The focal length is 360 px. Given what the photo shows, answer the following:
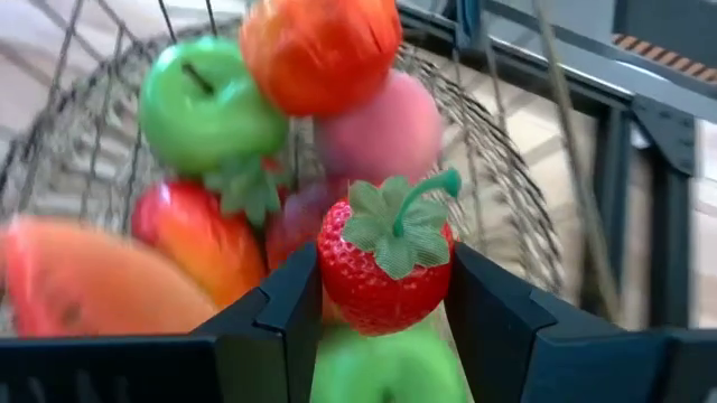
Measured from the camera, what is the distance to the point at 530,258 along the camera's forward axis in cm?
27.0

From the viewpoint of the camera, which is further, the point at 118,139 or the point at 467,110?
the point at 467,110

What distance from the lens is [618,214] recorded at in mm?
279

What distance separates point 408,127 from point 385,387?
0.418ft

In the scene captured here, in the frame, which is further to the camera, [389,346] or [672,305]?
[672,305]

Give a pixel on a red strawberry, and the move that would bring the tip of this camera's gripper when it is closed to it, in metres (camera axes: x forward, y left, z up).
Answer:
(381, 269), offset (-0.019, 0.005, 0.002)

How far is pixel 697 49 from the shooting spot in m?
1.54

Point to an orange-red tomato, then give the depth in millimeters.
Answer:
[319,45], 150 millimeters

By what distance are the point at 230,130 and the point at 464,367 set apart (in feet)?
0.51

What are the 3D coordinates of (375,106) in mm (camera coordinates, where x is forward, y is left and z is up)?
(186, -9, 48)

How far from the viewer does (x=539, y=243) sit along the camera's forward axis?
0.901 ft

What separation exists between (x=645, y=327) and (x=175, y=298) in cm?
31.0

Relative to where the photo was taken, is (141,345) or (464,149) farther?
(464,149)

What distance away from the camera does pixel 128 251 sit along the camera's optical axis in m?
0.13

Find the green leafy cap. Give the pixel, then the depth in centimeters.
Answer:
(399, 224), 9.2 centimeters

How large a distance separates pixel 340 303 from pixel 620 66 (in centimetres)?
179.6

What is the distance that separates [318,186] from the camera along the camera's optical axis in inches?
7.69

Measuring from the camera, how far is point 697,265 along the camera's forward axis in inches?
11.33

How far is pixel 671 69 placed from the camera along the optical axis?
1479mm

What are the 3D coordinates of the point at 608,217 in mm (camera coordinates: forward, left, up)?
(277, -191, -13)
